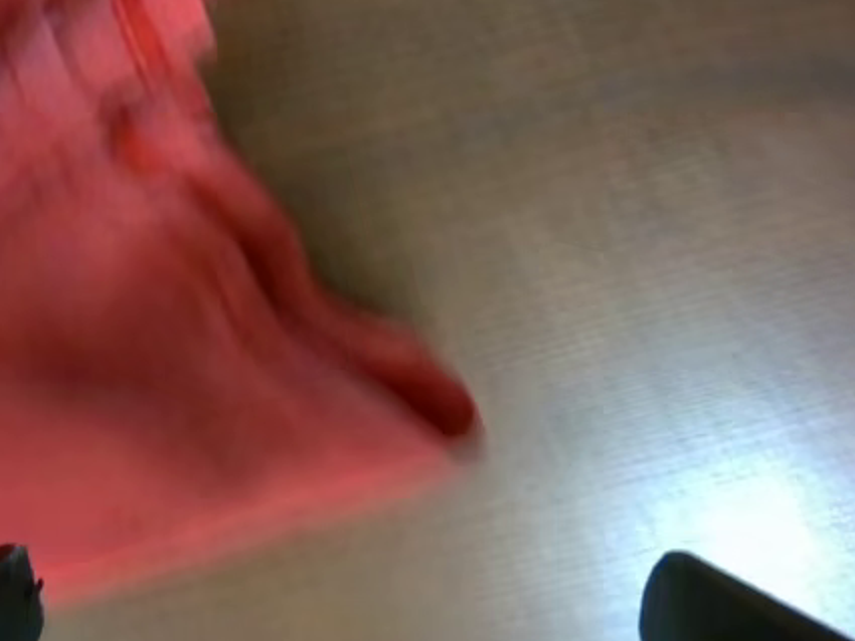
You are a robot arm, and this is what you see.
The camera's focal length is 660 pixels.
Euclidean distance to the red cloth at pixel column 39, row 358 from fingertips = 9.1cm
